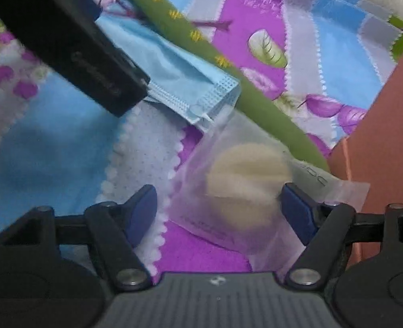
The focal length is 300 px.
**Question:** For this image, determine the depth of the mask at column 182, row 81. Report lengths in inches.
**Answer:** Approx. 7.5 inches

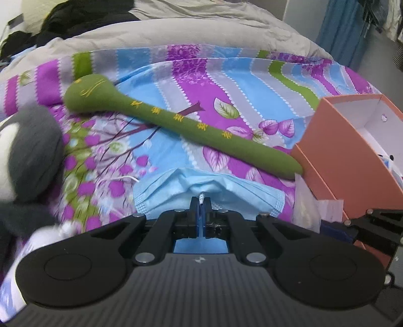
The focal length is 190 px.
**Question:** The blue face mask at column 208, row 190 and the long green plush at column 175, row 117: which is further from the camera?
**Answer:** The long green plush

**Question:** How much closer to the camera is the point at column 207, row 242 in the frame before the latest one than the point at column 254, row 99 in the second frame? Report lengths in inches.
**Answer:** 7.6 inches

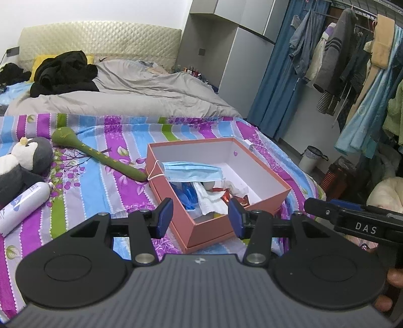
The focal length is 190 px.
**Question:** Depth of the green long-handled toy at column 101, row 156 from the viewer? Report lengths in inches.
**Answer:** Approx. 22.5 inches

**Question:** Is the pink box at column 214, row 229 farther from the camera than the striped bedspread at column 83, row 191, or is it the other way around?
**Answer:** The striped bedspread

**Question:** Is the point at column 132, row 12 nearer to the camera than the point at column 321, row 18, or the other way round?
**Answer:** The point at column 321, row 18

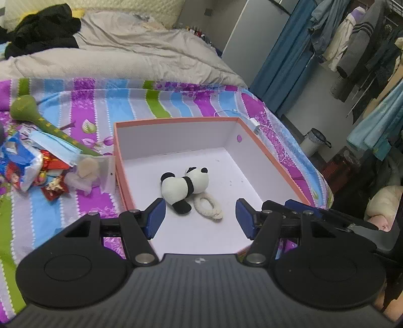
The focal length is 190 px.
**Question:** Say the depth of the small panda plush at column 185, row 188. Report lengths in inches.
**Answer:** Approx. 15.0 inches

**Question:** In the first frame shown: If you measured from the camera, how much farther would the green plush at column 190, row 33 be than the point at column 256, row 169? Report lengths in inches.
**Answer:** Approx. 2.5 inches

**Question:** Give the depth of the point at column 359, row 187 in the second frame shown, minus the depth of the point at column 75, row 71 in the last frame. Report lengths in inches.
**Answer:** -12.6 inches

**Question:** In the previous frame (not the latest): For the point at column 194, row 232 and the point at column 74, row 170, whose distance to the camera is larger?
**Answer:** The point at column 74, row 170

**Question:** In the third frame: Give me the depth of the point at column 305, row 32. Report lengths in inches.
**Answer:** Approx. 44.4 inches

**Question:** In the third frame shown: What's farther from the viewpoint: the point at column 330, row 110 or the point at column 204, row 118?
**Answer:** The point at column 330, row 110

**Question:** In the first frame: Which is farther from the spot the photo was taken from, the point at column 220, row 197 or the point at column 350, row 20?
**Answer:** The point at column 350, row 20

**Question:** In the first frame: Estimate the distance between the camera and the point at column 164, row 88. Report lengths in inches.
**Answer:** Approx. 7.4 inches

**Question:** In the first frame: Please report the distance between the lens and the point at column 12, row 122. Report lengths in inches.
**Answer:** Approx. 6.7 inches

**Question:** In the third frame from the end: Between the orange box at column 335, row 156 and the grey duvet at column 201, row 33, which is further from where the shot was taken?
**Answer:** The grey duvet

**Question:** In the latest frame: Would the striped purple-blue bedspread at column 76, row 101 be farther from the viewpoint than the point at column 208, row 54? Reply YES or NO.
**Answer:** NO

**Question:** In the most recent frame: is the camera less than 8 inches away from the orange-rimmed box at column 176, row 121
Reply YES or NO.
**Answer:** NO

